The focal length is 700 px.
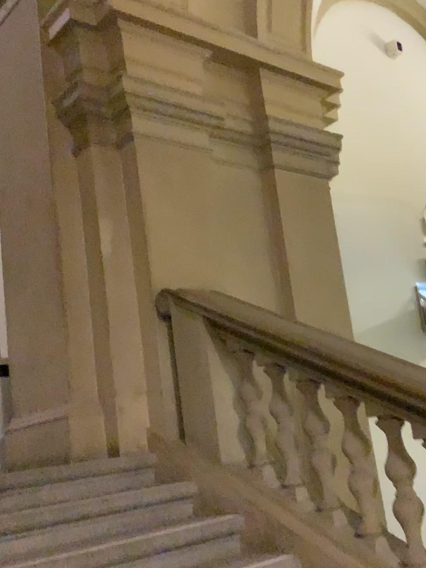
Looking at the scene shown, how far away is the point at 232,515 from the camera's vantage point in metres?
3.10

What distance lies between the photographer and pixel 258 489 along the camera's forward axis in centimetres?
307

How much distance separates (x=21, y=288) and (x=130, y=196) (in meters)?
0.89

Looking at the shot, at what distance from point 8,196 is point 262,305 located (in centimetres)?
171

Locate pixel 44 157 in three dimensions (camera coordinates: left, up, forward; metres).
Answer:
(0.97, 0.74, 4.11)

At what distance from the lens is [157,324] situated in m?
3.71

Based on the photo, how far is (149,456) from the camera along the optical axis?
3624 mm

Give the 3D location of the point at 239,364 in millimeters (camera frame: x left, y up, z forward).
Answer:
(-129, -393, 3423)

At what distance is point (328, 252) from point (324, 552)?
2375 millimetres

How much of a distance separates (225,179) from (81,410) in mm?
1688

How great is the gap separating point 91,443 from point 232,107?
2.27 metres

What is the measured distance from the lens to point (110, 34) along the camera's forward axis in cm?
409

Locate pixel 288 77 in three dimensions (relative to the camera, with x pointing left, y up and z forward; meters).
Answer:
(-0.52, 1.40, 4.76)

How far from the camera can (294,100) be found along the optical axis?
479 centimetres

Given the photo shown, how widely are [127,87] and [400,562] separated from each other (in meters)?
2.83

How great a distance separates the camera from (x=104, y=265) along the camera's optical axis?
382 centimetres

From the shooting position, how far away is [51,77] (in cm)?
412

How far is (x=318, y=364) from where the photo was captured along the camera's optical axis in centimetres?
281
